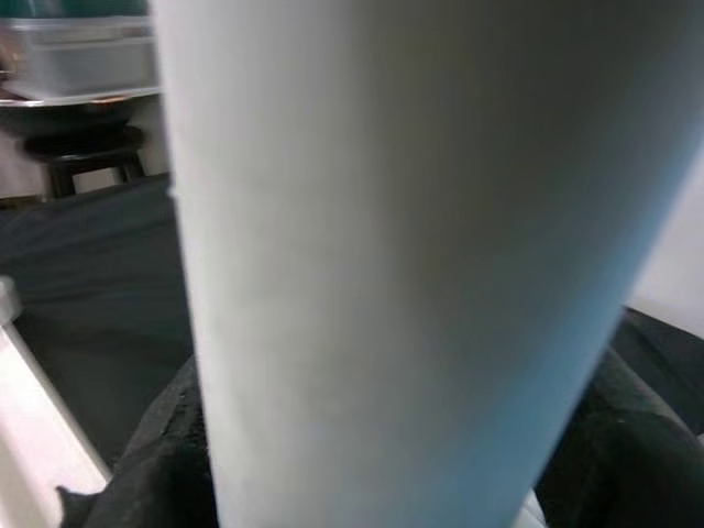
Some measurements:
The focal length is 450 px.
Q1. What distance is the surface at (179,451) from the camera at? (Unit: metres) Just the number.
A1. 0.065

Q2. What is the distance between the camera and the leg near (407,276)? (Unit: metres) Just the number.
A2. 0.051

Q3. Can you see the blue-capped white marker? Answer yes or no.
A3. no

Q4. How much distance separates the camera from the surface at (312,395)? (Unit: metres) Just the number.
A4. 0.060

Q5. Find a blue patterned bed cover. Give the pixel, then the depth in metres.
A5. blue patterned bed cover not found

